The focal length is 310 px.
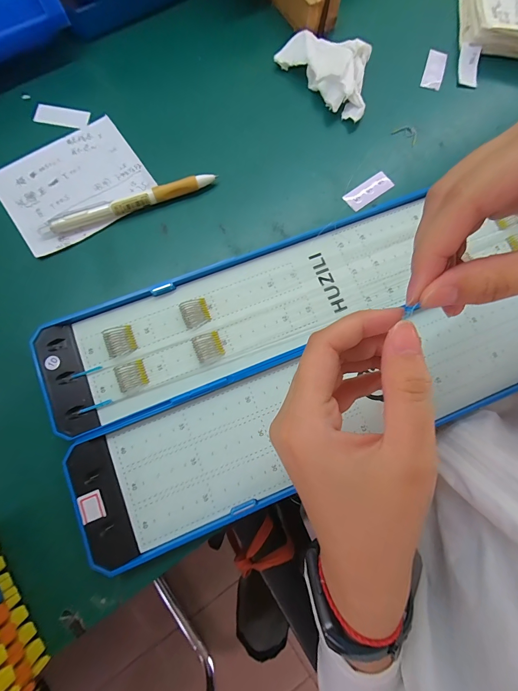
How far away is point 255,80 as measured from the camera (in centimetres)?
30.2

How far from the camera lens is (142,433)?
21.9 cm

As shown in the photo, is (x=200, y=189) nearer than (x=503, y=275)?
No

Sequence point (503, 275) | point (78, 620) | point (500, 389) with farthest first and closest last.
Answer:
point (500, 389) → point (78, 620) → point (503, 275)

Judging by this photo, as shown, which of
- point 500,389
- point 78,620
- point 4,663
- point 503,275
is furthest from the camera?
point 500,389

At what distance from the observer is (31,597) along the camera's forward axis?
204 mm

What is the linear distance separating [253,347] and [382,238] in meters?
0.14

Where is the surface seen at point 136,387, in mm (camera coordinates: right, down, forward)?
(-90, 30, 225)

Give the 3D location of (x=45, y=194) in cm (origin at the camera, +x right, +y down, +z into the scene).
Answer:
(-18.0, -12.7, 26.0)

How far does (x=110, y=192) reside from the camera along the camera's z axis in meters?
0.26

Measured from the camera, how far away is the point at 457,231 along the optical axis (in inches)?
4.69

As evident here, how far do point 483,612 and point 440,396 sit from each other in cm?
12.5

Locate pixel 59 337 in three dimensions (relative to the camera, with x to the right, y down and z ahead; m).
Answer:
(-0.147, -0.006, 0.228)

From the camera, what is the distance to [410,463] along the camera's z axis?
0.12 metres

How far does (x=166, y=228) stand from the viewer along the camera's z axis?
258 mm

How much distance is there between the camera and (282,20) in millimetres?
308

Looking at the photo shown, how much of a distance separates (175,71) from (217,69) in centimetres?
4.1

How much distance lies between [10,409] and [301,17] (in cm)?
42.2

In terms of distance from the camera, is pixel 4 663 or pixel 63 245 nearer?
pixel 4 663

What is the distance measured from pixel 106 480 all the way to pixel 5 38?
1.231 feet

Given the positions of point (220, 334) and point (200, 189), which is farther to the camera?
point (200, 189)

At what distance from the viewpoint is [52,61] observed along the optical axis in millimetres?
289

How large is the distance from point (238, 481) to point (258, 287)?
0.477 feet
